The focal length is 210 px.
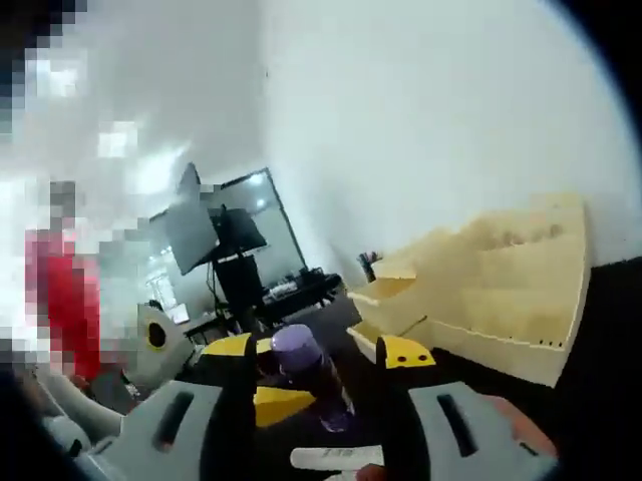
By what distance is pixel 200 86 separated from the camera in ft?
3.942

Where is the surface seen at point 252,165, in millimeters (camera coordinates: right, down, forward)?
(-888, -1000, 2645)

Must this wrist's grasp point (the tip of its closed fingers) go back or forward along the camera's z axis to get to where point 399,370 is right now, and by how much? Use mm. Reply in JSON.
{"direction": "back", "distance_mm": 58}

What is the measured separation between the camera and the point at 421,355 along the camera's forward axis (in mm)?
78

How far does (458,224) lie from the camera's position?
414 millimetres

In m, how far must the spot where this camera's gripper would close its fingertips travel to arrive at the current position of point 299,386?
0.047

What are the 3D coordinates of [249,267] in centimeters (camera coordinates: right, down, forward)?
(-43.4, 16.9, 128.1)

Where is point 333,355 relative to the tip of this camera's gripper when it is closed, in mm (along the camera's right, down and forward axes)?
(20, 180, 261)

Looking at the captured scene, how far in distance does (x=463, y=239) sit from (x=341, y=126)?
634 millimetres

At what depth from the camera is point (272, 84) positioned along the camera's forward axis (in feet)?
4.012

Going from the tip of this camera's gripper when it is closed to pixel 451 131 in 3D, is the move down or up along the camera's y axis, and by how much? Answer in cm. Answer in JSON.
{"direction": "up", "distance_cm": 27.5}

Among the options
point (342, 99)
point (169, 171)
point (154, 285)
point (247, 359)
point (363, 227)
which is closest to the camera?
point (247, 359)

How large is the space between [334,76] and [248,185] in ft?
7.873

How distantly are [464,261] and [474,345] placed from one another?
14.8 cm

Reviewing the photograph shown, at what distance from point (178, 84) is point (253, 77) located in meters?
0.654

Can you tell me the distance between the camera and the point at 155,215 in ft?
8.094

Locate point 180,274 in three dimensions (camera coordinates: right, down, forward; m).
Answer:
(-1.899, 0.467, 2.453)

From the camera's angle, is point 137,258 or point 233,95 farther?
point 137,258

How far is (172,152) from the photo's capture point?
5.661 ft

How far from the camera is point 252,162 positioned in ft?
8.552

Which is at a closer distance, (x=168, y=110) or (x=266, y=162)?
(x=168, y=110)

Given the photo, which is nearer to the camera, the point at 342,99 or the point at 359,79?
the point at 359,79

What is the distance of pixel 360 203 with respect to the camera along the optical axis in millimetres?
855

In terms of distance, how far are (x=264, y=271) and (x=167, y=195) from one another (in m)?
1.700

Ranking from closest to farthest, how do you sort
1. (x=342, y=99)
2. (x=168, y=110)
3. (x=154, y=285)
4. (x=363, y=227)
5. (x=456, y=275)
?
(x=456, y=275) → (x=342, y=99) → (x=363, y=227) → (x=168, y=110) → (x=154, y=285)

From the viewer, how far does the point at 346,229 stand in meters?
1.102

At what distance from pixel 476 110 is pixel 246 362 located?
1.501ft
